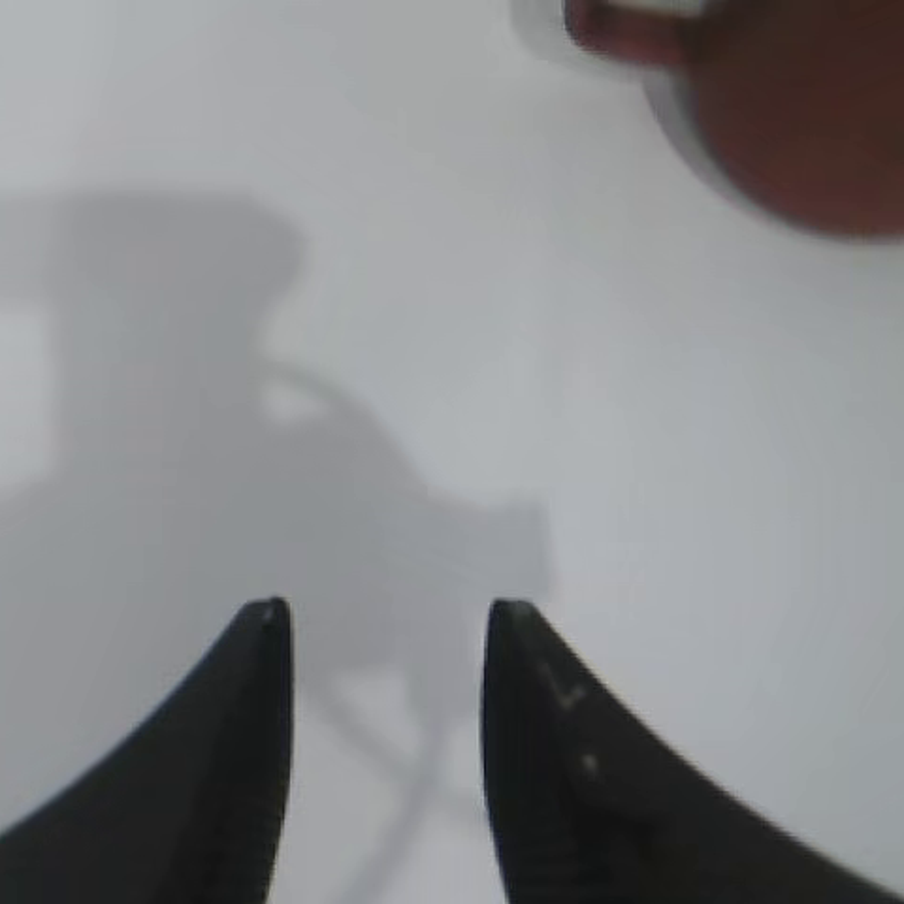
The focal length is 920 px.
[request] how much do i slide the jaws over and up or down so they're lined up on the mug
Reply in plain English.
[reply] Shift 9.3cm right and 6.8cm up.
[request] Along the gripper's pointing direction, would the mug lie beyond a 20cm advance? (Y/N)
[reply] N
